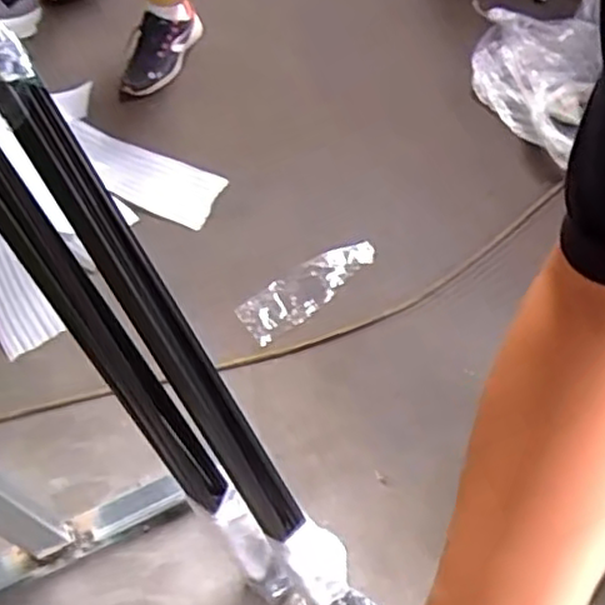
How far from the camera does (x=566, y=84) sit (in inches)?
56.21

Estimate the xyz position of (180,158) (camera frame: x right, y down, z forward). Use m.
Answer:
(-0.263, -0.312, 1.573)

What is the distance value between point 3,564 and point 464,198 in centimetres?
98.3

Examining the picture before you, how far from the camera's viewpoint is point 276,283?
4.241 ft

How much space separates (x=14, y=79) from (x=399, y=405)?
854mm

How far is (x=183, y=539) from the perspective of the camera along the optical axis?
1058 millimetres

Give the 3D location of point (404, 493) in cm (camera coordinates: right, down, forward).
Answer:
(14.9, 28.0, 107.6)

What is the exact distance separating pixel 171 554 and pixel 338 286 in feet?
1.715

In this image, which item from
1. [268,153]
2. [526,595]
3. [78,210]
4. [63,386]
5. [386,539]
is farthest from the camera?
[268,153]

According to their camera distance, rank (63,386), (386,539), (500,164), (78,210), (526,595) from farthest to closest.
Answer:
(500,164), (63,386), (386,539), (78,210), (526,595)

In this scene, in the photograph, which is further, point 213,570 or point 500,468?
point 213,570

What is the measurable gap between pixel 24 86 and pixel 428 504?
83.6cm

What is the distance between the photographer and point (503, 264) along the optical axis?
49.92 inches

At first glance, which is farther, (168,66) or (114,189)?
(168,66)

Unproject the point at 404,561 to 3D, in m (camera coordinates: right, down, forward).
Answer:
(0.141, 0.358, 1.014)

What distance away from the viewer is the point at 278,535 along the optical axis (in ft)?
2.539

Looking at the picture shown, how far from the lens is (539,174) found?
4.623 ft

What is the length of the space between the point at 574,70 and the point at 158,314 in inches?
45.67

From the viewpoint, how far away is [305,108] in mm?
1731

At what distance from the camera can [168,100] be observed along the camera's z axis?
164.4cm

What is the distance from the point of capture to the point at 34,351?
125.4 centimetres

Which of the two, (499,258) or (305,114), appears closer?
(499,258)

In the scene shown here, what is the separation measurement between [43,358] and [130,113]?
659 mm
